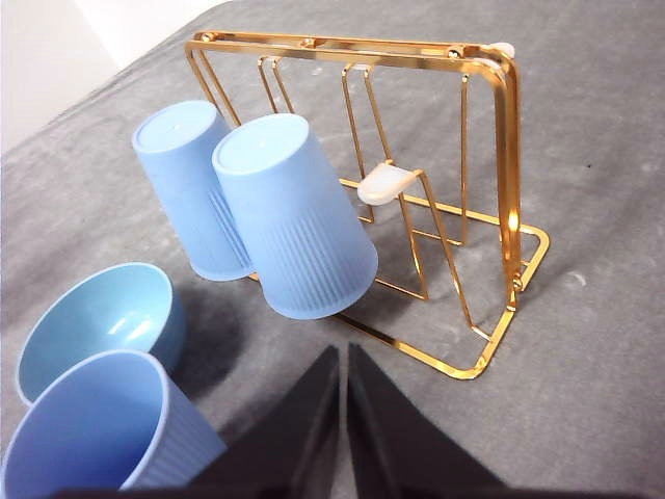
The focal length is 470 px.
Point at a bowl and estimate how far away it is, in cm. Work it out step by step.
Location: (126, 307)
Edges: (24, 346), (182, 309)
Span in pixels = sqrt((182 - 24)^2 + (346 - 309)^2) = 162 px
True span ≈ 11.8 cm
Distance from the camera = focal length * true span / span in pixels = 470 * 11.8 / 162 = 34.2 cm
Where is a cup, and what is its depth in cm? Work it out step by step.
Location: (313, 254)
Edges: (245, 123), (338, 310)
Span in pixels = sqrt((338 - 245)^2 + (310 - 123)^2) = 209 px
True span ≈ 12.6 cm
Distance from the camera = focal length * true span / span in pixels = 470 * 12.6 / 209 = 28.3 cm
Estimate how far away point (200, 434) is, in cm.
23.5
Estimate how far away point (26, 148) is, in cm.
74.6
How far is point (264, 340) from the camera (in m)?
0.351
